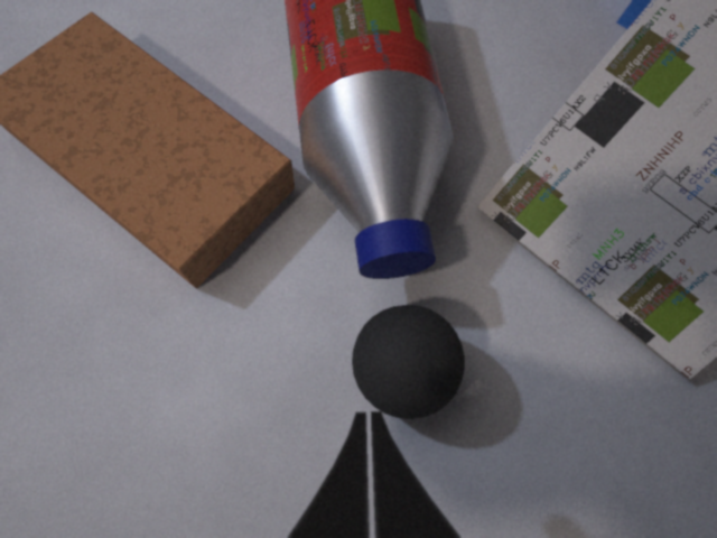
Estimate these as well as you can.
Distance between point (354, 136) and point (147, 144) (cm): 9.2 centimeters
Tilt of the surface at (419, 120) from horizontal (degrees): 38°
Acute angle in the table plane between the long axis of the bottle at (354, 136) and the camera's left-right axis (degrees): 82°
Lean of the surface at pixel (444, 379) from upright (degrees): 52°
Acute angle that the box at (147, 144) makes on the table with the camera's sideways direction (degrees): 38°
